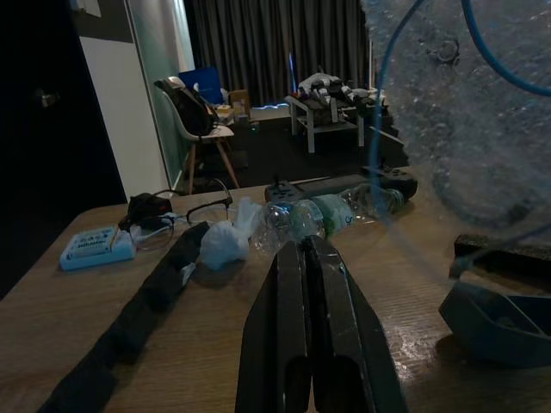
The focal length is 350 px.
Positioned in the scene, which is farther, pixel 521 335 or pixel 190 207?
pixel 190 207

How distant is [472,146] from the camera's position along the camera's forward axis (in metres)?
0.206

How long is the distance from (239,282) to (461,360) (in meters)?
0.204

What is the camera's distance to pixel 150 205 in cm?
47.4

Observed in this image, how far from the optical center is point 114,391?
25.0cm

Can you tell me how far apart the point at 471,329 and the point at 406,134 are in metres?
0.142

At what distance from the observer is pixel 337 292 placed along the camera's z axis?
0.076m

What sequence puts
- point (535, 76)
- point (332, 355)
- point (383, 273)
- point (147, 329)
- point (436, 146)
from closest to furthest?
point (332, 355), point (535, 76), point (436, 146), point (147, 329), point (383, 273)

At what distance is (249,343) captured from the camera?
2.75 inches

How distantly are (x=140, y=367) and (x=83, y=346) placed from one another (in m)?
0.069

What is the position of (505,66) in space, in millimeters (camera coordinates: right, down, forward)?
(117, -71, 180)

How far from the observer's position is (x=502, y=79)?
183 mm

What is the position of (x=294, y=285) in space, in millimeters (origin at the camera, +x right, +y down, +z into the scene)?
(4, 19, 80)

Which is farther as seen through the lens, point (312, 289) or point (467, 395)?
point (467, 395)

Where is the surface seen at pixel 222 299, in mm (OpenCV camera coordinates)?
(-54, 92, 335)

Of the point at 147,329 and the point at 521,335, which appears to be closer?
the point at 521,335

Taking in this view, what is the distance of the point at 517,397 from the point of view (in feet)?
0.728

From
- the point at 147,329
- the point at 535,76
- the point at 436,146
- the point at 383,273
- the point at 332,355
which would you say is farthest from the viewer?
the point at 383,273

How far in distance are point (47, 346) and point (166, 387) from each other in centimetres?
13.3

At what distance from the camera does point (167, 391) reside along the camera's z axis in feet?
0.806

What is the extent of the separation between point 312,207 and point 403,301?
0.426 ft

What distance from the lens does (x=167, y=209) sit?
48.0cm

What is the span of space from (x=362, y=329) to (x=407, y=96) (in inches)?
7.36
